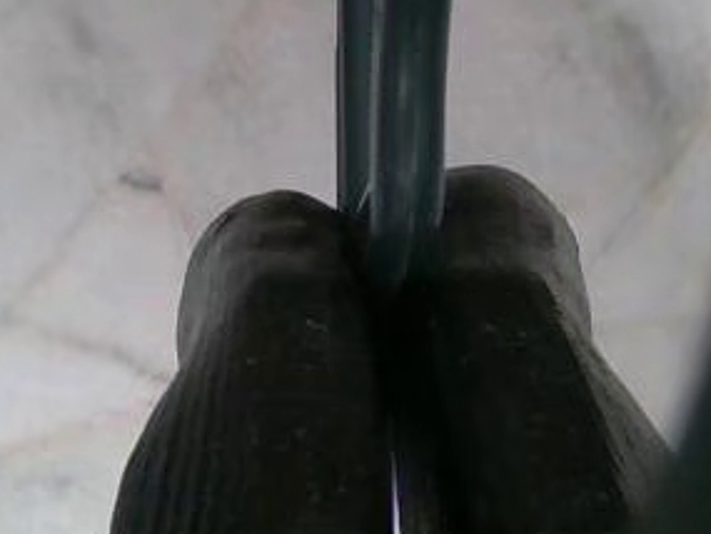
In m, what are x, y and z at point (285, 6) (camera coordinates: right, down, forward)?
(-0.055, -0.198, 0.751)

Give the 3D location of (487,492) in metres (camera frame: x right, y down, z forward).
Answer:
(0.008, 0.014, 0.065)

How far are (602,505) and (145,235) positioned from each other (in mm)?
695

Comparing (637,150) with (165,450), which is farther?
(637,150)

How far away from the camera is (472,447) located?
6.7 centimetres

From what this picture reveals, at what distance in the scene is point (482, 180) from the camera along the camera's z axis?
3.56 inches

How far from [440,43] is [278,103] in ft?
2.182

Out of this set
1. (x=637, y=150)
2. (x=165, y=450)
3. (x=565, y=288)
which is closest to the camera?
(x=165, y=450)

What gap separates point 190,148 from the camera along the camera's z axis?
2.435ft

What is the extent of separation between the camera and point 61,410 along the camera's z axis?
0.728 m

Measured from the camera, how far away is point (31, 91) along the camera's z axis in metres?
0.761

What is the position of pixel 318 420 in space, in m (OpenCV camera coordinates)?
(-0.002, 0.009, 0.062)

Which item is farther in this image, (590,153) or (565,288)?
(590,153)

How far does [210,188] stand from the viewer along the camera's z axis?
29.00 inches

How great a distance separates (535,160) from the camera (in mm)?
721

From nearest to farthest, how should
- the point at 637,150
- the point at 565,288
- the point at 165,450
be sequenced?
the point at 165,450
the point at 565,288
the point at 637,150

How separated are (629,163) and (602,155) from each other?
0.064ft

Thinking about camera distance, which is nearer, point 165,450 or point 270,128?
point 165,450

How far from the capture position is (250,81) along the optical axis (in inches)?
29.34

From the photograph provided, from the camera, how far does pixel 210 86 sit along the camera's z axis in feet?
2.453

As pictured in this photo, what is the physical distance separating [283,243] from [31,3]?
2.524 ft

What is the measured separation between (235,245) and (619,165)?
670 millimetres
